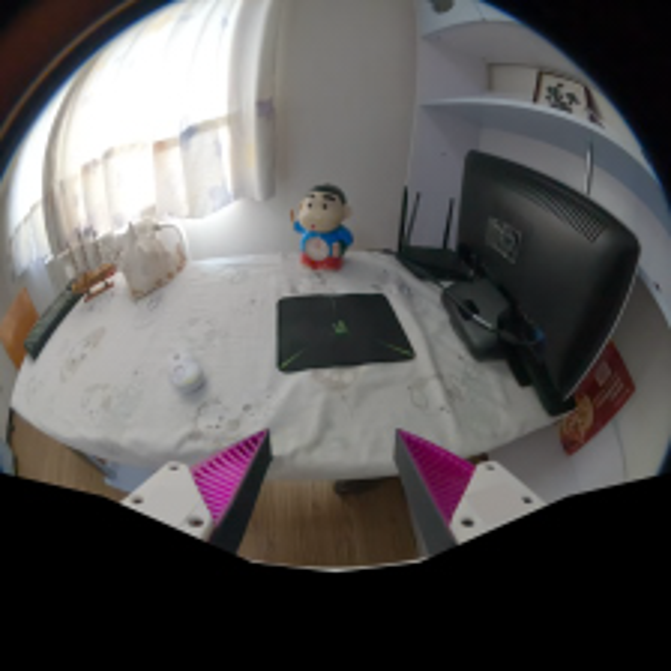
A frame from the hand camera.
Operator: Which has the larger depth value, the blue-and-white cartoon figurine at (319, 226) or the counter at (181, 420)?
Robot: The blue-and-white cartoon figurine is more distant.
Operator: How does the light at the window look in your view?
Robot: Very bright and overexposed
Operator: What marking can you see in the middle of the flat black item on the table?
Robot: It has a small green marking at its center.
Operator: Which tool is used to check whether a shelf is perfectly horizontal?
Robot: A spirit level
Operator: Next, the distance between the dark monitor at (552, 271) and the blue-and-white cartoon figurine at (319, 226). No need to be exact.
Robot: Looks like 50 cm.
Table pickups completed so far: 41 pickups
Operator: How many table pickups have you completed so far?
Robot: 41 pickups
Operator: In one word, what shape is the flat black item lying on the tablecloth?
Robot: Rectangular
